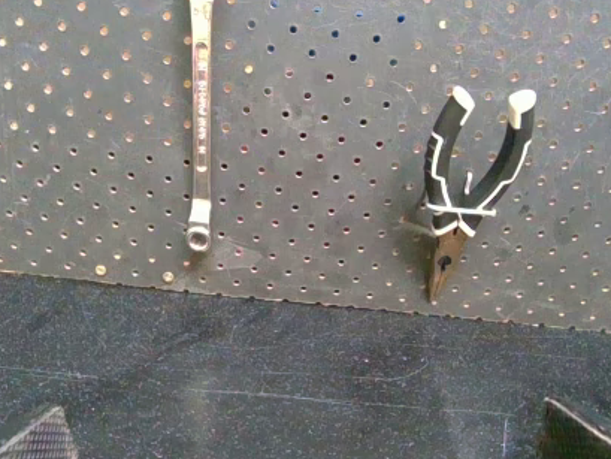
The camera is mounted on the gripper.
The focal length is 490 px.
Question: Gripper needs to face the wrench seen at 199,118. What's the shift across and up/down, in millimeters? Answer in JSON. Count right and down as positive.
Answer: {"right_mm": -76, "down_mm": -13}

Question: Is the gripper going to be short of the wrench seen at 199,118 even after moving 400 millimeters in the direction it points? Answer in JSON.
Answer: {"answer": false}

